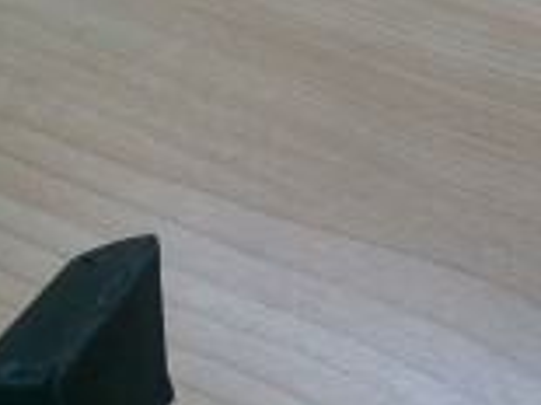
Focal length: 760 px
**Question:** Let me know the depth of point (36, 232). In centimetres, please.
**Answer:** 20.3 centimetres, roughly.

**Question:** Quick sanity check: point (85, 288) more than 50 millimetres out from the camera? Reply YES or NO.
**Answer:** YES.

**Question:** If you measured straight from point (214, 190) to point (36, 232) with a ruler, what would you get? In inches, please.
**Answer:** Estimated: 1.9 inches.

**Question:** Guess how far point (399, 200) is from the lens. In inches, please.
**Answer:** Depth: 7.1 inches.

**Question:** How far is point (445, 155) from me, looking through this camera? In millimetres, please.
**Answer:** It's about 185 millimetres away.

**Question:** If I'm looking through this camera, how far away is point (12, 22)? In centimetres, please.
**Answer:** About 25.3 centimetres.

